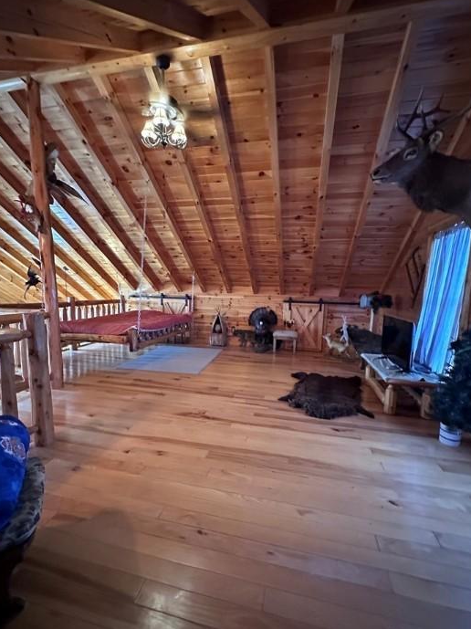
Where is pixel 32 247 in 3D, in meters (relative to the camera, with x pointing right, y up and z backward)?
(-4.18, 1.36, -6.06)

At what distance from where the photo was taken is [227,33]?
8.69 feet

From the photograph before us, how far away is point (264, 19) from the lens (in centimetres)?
245

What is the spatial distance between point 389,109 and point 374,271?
3.04 metres

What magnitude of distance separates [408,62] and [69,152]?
4.24 meters

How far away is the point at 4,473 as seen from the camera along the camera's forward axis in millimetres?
1111

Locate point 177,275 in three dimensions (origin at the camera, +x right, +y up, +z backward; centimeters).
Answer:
(-134, 89, -680)

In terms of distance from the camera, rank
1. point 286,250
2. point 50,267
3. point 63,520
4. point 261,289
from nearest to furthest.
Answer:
point 63,520, point 50,267, point 286,250, point 261,289

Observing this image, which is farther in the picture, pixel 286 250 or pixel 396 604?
pixel 286 250

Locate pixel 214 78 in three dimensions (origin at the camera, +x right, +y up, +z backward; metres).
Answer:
(-0.21, 2.44, -3.14)

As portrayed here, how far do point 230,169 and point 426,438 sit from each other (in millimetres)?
3848

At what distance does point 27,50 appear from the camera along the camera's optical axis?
2.86 meters

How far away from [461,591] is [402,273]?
4.78m

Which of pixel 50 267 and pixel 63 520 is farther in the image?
pixel 50 267

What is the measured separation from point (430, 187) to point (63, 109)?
416 centimetres

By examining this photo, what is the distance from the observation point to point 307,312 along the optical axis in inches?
258

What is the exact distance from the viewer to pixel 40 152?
3.46 m

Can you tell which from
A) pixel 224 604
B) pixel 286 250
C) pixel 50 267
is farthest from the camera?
pixel 286 250

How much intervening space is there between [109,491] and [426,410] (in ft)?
10.2

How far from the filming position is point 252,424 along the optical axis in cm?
290

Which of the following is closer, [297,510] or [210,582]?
[210,582]

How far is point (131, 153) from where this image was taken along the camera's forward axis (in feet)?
13.5

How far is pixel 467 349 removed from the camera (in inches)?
95.0
